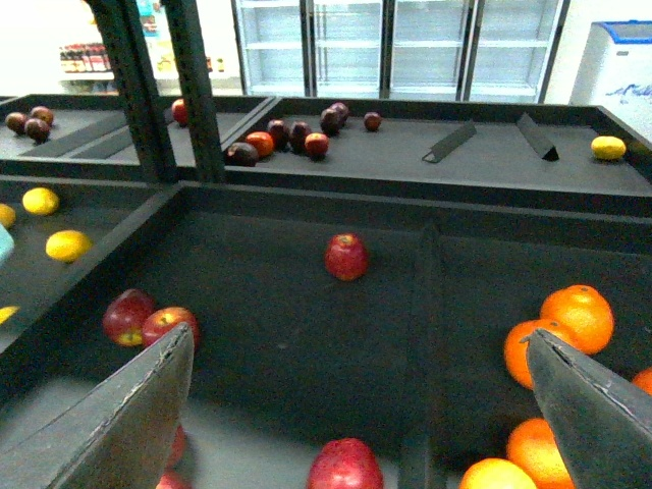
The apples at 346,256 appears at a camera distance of 73 cm.
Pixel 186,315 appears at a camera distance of 62 cm.
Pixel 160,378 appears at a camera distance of 8 cm.
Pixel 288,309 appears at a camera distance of 70 cm.
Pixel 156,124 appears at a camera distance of 95 cm.
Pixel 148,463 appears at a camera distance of 8 cm.
